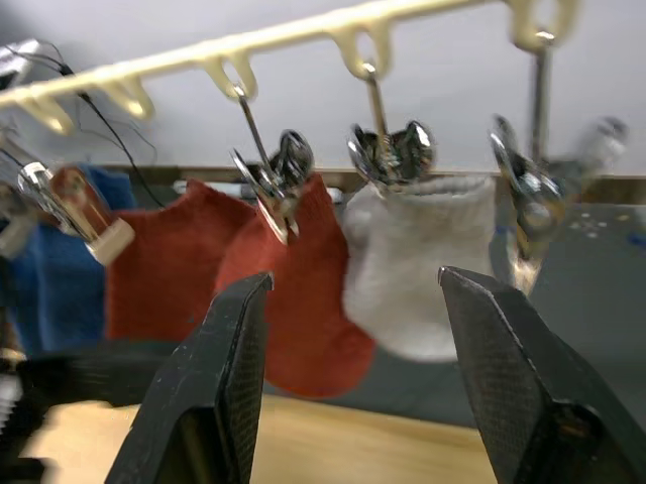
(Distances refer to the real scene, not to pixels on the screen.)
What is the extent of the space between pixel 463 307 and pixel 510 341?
23 millimetres

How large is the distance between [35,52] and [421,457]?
1.106 m

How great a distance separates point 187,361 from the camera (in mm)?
66

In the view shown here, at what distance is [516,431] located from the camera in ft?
0.218

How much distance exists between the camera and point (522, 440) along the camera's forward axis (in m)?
0.065

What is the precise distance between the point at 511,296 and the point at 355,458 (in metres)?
0.254

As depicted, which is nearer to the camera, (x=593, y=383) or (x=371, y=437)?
(x=593, y=383)

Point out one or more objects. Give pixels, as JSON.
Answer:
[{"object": "light grey knit sock", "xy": [428, 263]}]

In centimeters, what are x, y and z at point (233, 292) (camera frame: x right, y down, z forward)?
(-1.9, 1.2, 8.5)

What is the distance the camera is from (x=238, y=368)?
69 millimetres

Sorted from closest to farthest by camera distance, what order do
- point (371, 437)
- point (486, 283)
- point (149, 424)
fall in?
point (149, 424) < point (486, 283) < point (371, 437)

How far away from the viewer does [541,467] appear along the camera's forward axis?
63 mm

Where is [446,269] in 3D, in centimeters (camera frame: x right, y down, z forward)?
(3.2, 0.8, 10.4)

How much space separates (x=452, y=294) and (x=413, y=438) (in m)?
0.223

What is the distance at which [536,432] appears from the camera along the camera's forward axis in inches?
2.42

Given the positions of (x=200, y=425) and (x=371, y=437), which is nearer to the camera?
(x=200, y=425)

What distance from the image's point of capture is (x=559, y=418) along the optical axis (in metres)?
0.059

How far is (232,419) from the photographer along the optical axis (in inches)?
2.54
